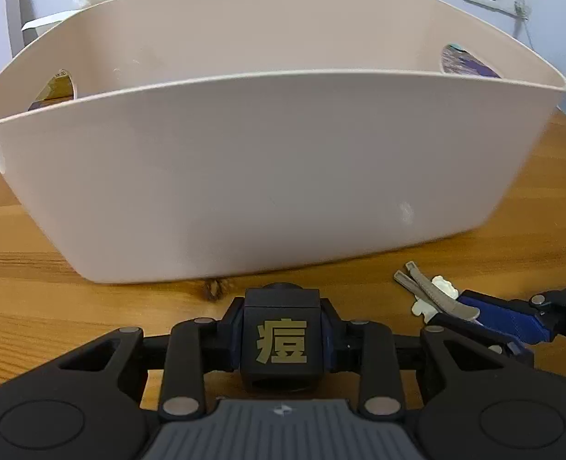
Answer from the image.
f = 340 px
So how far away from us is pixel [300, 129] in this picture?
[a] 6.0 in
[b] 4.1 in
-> b
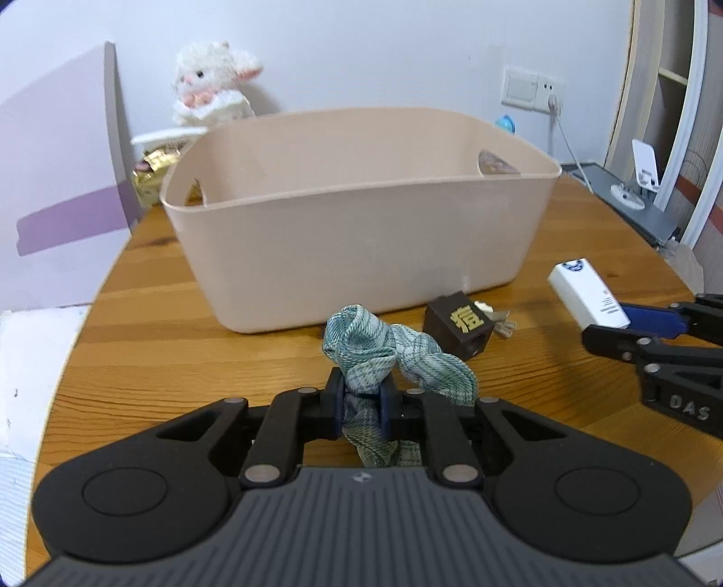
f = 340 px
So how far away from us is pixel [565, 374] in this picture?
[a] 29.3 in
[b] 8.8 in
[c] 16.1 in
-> b
